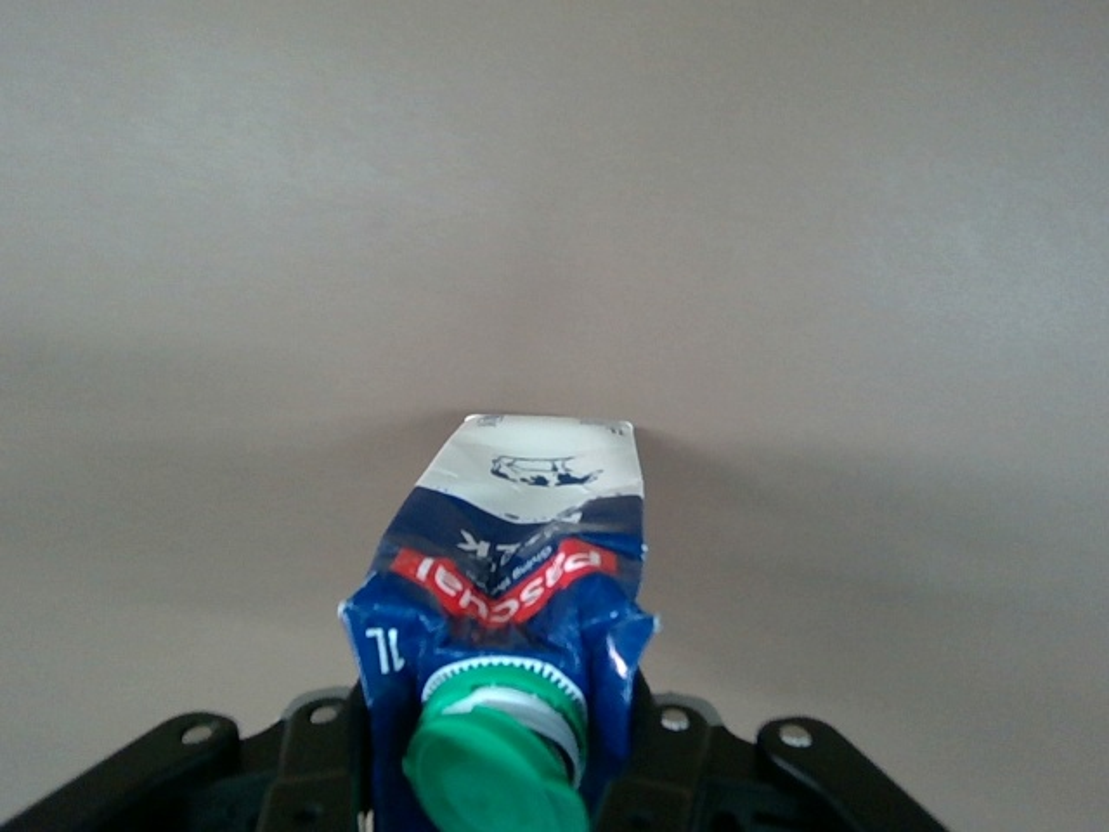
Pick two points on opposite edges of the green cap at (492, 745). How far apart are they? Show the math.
True span ≈ 2.9 cm
Edge pixels: (409, 745), (583, 745)
Apparent span = 583 - 409 = 174 px
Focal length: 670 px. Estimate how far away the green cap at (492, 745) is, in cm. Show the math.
Distance = focal length * true span / apparent span = 670 * 2.9 / 174 = 11.2 cm
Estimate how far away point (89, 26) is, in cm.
30.4
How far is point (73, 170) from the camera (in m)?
0.316
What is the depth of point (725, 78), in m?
0.299
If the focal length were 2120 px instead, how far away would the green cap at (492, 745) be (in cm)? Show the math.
Distance = focal length * true span / apparent span = 2120 * 2.9 / 174 = 35.3 cm
